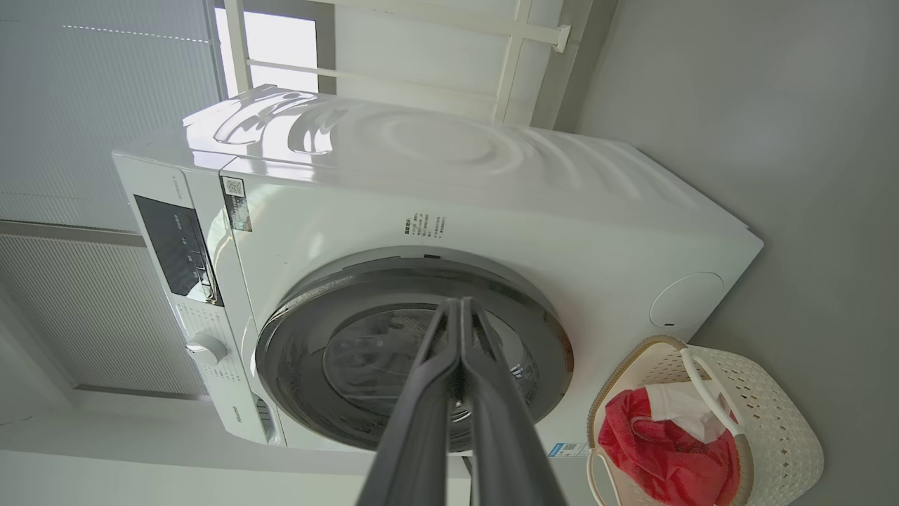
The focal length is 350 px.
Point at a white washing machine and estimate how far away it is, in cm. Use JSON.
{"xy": [335, 209], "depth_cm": 40.6}
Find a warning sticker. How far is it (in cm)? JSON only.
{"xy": [563, 450], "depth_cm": 74.5}
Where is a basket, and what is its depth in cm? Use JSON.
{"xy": [778, 447], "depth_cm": 32.9}
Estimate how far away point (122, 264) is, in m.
1.548
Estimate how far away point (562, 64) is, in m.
1.107
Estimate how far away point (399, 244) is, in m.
0.436
